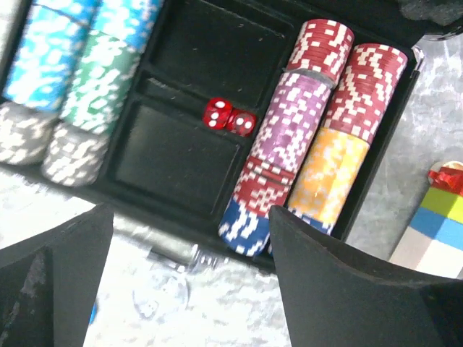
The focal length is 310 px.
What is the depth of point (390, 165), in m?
0.279
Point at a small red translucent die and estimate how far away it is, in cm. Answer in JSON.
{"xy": [241, 124], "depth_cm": 24.5}
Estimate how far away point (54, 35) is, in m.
0.219
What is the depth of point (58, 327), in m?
0.094
